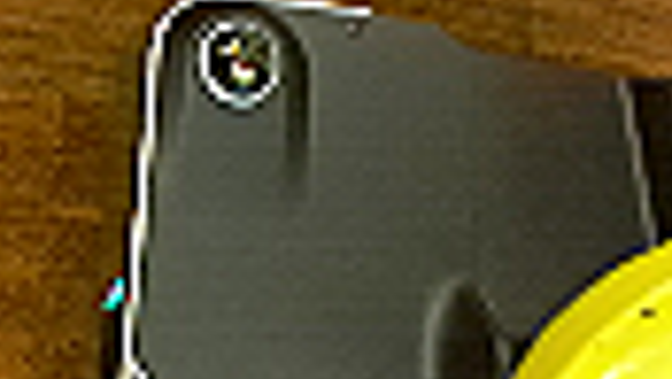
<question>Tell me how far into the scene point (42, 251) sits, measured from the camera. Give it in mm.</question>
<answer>687 mm.</answer>
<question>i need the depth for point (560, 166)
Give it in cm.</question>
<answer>55.4 cm.</answer>
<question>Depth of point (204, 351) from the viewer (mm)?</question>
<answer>405 mm.</answer>
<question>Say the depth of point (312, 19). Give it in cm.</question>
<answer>48.4 cm.</answer>
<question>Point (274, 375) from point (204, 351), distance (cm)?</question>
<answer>4.3 cm.</answer>
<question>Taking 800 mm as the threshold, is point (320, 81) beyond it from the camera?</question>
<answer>No.</answer>
